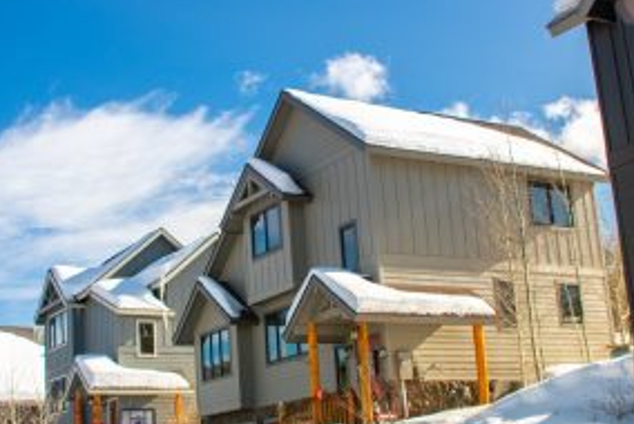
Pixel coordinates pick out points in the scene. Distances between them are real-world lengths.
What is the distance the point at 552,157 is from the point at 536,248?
330 cm

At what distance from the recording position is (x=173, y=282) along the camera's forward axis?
45227mm

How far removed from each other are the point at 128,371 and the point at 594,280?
20.7 metres

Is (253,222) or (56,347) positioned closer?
(253,222)

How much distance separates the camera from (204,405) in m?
31.7

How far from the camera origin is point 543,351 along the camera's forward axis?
2762 cm

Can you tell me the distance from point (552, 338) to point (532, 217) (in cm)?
336

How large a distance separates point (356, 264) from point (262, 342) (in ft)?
16.6

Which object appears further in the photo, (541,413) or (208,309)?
(208,309)

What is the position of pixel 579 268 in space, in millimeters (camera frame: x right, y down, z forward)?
(7436, 1624, 28978)

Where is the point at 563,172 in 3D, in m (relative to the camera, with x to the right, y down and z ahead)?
(7.00, -1.11, 29.00)

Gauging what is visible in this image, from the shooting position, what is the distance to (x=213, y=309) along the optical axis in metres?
31.9

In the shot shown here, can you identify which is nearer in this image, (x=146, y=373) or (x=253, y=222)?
(x=253, y=222)

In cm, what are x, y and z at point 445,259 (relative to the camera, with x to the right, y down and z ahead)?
(338, 127, 2676)

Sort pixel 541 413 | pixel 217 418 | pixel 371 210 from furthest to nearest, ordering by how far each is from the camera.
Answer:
pixel 217 418 > pixel 371 210 > pixel 541 413

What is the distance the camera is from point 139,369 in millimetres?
42540

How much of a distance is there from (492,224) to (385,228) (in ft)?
11.7

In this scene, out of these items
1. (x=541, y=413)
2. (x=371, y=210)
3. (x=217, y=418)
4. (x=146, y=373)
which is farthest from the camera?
(x=146, y=373)

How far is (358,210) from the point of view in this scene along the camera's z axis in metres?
26.5

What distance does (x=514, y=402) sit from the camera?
19.3 meters

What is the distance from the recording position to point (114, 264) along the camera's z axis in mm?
47113

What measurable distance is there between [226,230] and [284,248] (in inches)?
142

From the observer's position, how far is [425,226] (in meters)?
26.7
